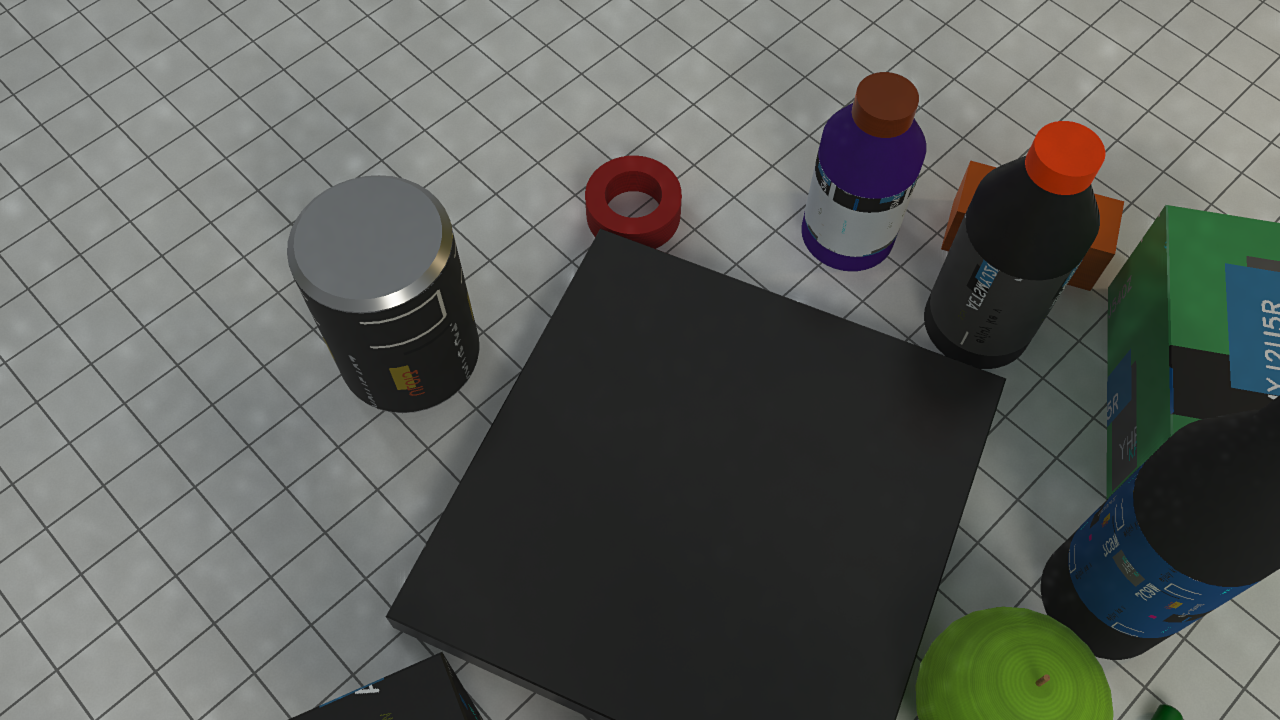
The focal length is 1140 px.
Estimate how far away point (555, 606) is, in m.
0.520
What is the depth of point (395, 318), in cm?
50.4
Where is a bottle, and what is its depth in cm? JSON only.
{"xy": [1017, 248], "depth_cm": 51.1}
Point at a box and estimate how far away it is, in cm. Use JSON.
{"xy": [705, 504], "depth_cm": 54.4}
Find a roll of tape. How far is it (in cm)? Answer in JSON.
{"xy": [637, 180], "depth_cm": 64.7}
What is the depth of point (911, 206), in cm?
65.2
